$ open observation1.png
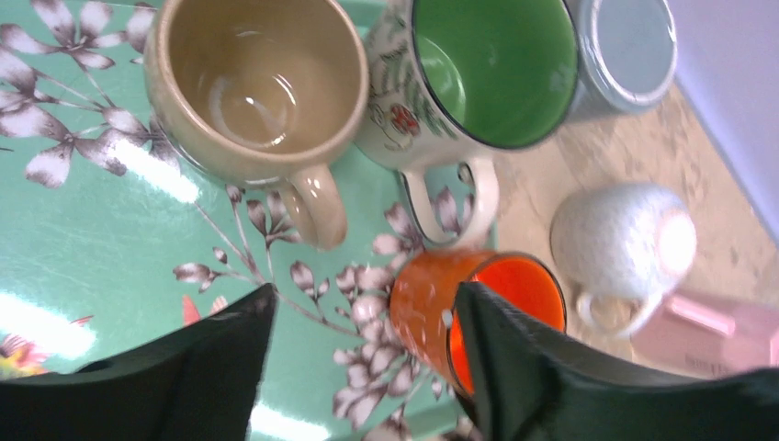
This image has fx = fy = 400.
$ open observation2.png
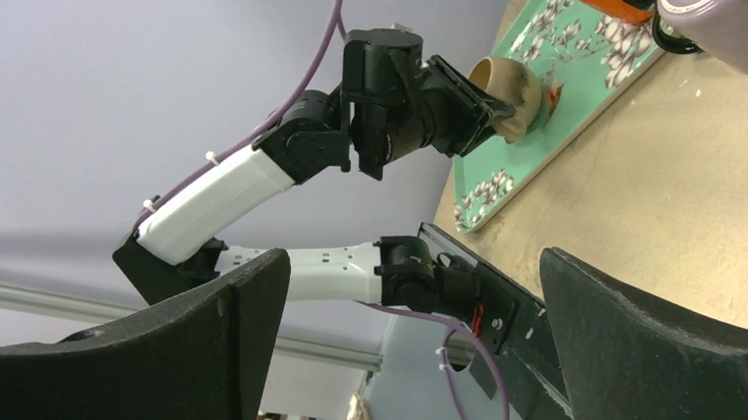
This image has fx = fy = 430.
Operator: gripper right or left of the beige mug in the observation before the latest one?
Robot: Right.
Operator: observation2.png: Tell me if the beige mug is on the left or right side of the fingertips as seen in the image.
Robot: Right.
